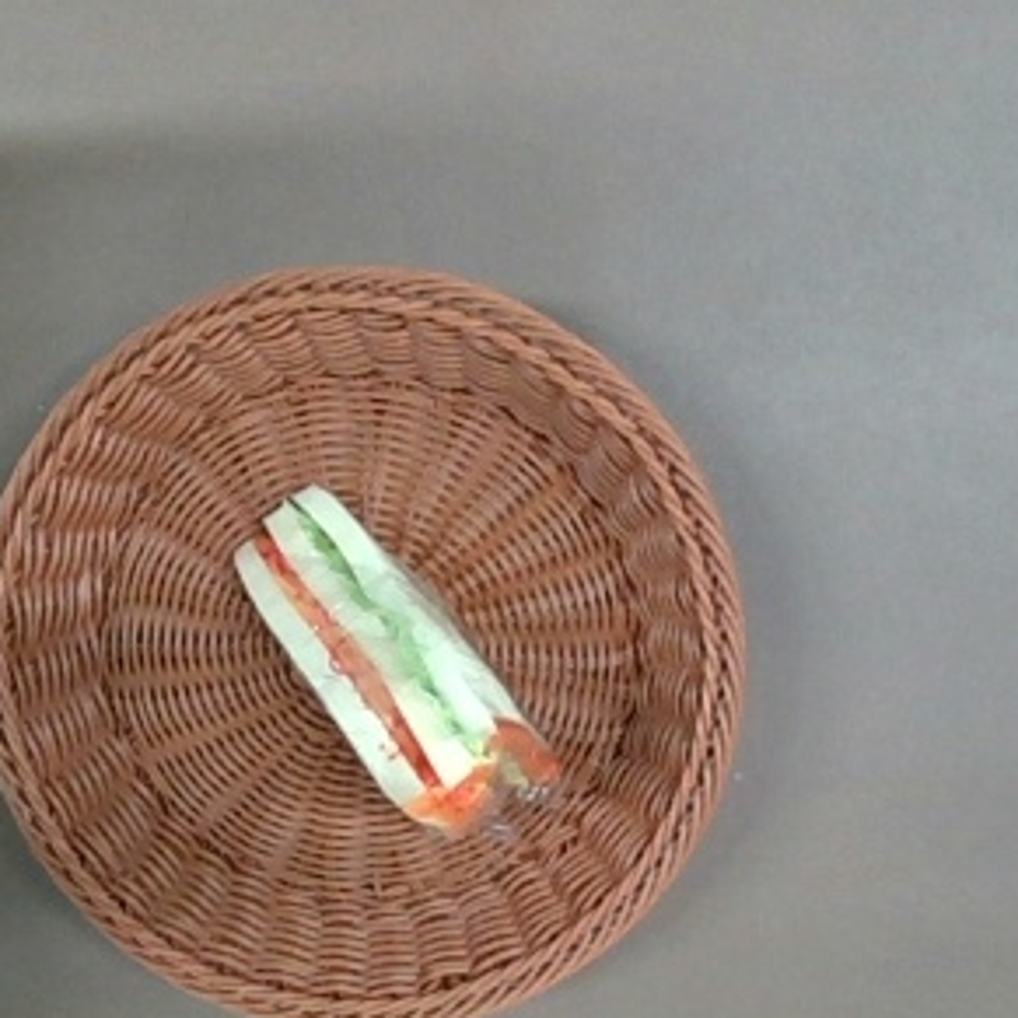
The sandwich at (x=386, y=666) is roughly 5 cm across.
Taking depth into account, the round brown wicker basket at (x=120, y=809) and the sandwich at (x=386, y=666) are 16 cm apart.
